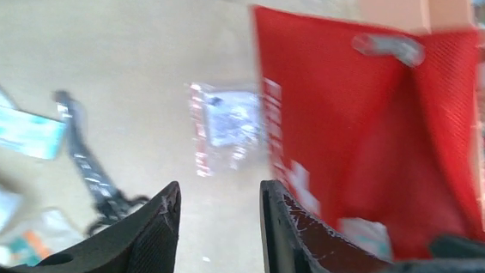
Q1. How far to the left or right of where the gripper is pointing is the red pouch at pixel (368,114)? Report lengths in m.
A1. 0.063 m to the right

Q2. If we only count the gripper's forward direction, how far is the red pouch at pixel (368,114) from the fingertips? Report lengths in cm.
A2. about 3.5 cm

